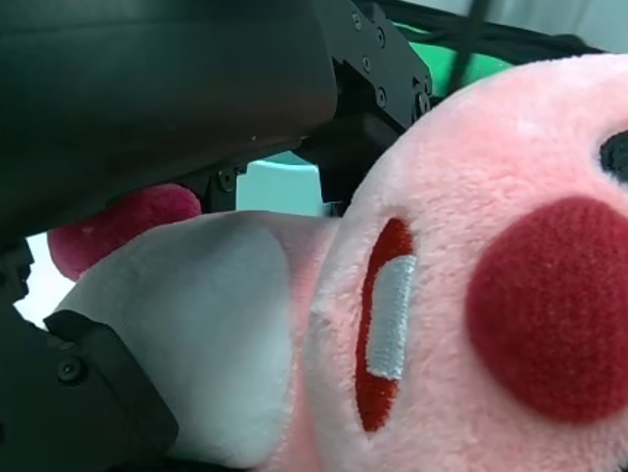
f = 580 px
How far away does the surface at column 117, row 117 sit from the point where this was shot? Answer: roughly 6.6 cm
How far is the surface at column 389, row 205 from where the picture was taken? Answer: roughly 8.1 cm
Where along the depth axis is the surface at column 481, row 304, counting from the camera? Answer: roughly 6.8 cm
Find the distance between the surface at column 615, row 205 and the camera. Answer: roughly 6.6 cm
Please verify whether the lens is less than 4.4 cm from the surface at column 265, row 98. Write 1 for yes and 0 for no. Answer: 0
